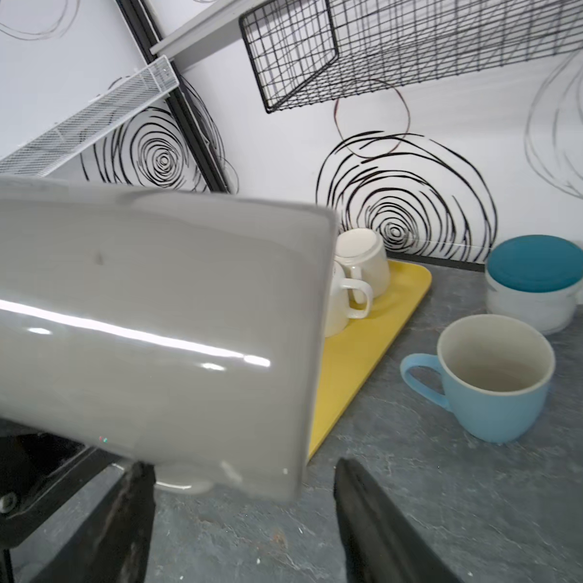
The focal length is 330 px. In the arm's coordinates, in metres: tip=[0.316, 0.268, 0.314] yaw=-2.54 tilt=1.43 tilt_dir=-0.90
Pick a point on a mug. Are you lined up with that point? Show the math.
Mug: pixel (101, 323)
Where the gripper would land if it went straight down: (240, 475)
Gap right in the image ~ -0.010 m
Gap up in the image ~ 0.010 m
Image right, in the arm's axes = (cos(yaw), sin(yaw)) = (cos(-2.54), sin(-2.54)) = (-0.824, -0.566)
Image up, in the arm's axes = (-sin(yaw), cos(yaw)) = (0.566, -0.824)
Move = gap right * image right + gap up * image up = -0.010 * (-0.824, -0.566) + 0.010 * (0.566, -0.824) = (0.014, -0.003) m
New position = tip + move = (0.316, 0.268) + (0.014, -0.003) = (0.330, 0.265) m
Distance to move = sqrt(0.014**2 + (-0.003)**2) = 0.014 m
Lined up (within 0.02 m)? 0.014 < 0.02, so yes
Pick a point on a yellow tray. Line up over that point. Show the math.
Yellow tray: pixel (358, 363)
Where the gripper would land if it went straight down: (240, 475)
Gap right in the image ~ 0.051 m
Gap up in the image ~ 0.262 m
Image right, in the arm's axes = (cos(yaw), sin(yaw)) = (cos(-2.54), sin(-2.54)) = (-0.824, -0.566)
Image up, in the arm's axes = (-sin(yaw), cos(yaw)) = (0.566, -0.824)
Move = gap right * image right + gap up * image up = 0.051 * (-0.824, -0.566) + 0.262 * (0.566, -0.824) = (0.106, -0.245) m
New position = tip + move = (0.316, 0.268) + (0.106, -0.245) = (0.422, 0.023) m
Distance to move = sqrt(0.106**2 + (-0.245)**2) = 0.267 m
Lined up before moving (within 0.02 m)? 0.267 >= 0.02, so no
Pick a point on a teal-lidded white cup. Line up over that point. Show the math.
Teal-lidded white cup: pixel (536, 288)
Where the gripper would land if it went straight down: (240, 475)
Gap right in the image ~ 0.244 m
Gap up in the image ~ 0.228 m
Image right, in the arm's axes = (cos(yaw), sin(yaw)) = (cos(-2.54), sin(-2.54)) = (-0.824, -0.566)
Image up, in the arm's axes = (-sin(yaw), cos(yaw)) = (0.566, -0.824)
Move = gap right * image right + gap up * image up = 0.244 * (-0.824, -0.566) + 0.228 * (0.566, -0.824) = (-0.072, -0.326) m
New position = tip + move = (0.316, 0.268) + (-0.072, -0.326) = (0.244, -0.058) m
Distance to move = sqrt((-0.072)**2 + (-0.326)**2) = 0.334 m
Lined up before moving (within 0.02 m)? 0.334 >= 0.02, so no
